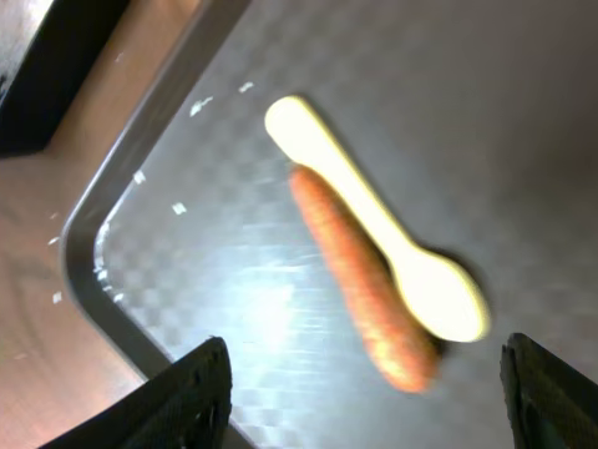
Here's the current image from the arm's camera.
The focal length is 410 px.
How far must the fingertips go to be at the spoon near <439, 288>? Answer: Measured at the fingertips, my distance to the spoon near <439, 288> is 12.3 cm.
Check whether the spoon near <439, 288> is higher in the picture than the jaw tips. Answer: Yes.
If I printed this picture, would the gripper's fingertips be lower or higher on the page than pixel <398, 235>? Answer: In the picture, the gripper's fingertips appear lower than pixel <398, 235>.
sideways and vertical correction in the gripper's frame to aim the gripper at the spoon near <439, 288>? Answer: In the gripper frame, pointing the fingers straight at the spoon near <439, 288> calls for a shift of 4.1 cm to the right and 4.7 cm down.
